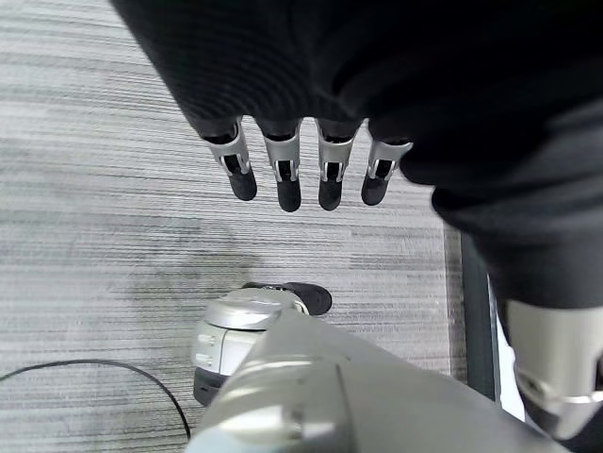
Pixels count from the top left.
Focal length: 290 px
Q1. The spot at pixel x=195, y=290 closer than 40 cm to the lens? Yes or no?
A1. no

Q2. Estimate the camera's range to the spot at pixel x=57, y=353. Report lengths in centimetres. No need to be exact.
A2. 46 cm

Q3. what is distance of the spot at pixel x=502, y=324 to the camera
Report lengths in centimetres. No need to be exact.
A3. 8 cm

